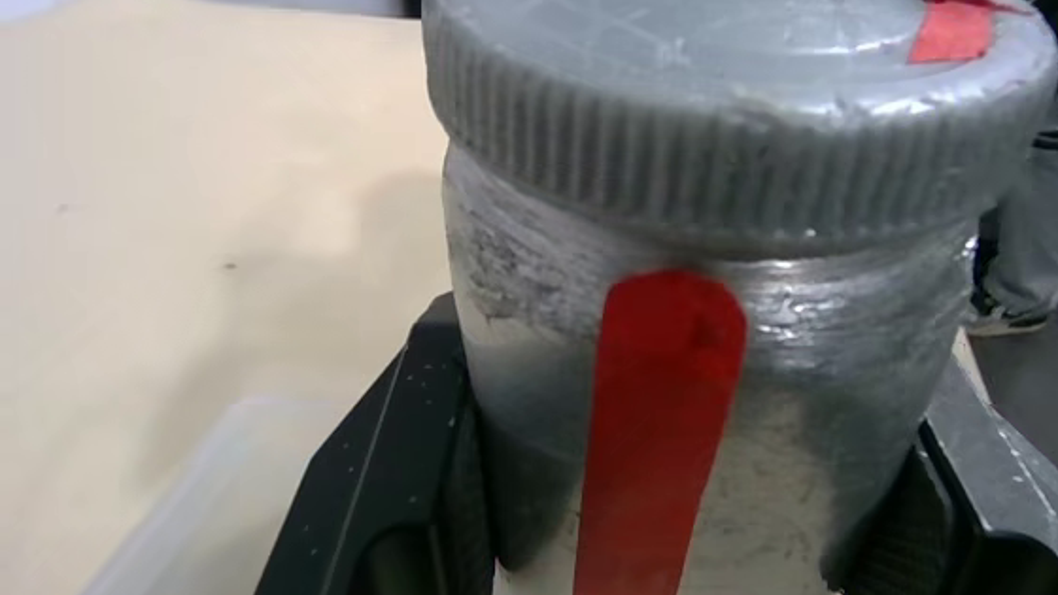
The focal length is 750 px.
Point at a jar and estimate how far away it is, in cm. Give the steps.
Pixel: (660, 499)
Endpoints: (456, 305), (964, 305)
Span in the image = 964 - 456 = 508 px
Physical span ≈ 4.1 cm
Distance from the camera = focal length * physical span / span in the image = 750 * 4.1 / 508 = 6.1 cm
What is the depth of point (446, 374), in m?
0.07
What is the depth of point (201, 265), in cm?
36.1
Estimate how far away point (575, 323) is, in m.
0.06
